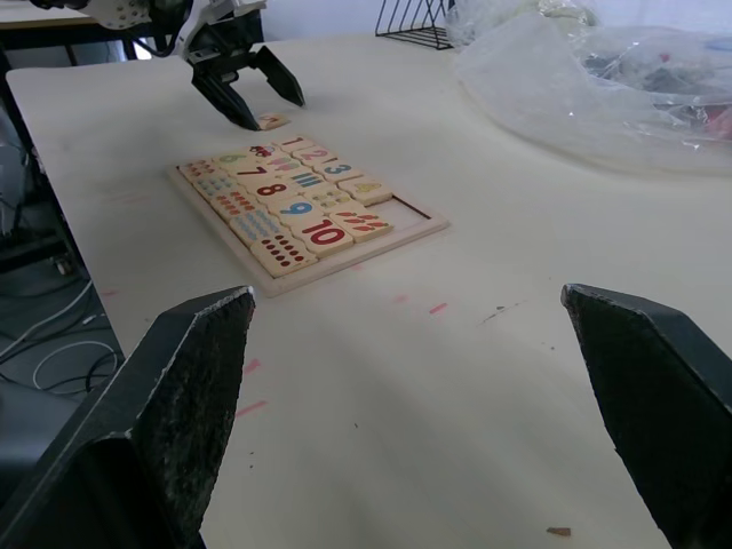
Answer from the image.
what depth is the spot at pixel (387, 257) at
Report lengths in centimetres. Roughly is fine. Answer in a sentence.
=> Looking through the camera, the spot at pixel (387, 257) is about 26 centimetres away.
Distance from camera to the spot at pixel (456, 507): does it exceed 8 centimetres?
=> Yes
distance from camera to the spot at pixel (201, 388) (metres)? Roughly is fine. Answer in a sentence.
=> From where the picture was taken, the spot at pixel (201, 388) is about 0.07 metres away.
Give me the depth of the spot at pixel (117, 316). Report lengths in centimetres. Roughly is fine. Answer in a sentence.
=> The z-distance from the camera to the spot at pixel (117, 316) is 22 centimetres.
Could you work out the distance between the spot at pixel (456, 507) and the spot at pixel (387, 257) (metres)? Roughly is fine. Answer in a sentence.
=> The direct distance between the spot at pixel (456, 507) and the spot at pixel (387, 257) works out to 0.14 metres.
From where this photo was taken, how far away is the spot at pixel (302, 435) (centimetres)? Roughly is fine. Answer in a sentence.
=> The spot at pixel (302, 435) lies at roughly 17 centimetres from the camera.
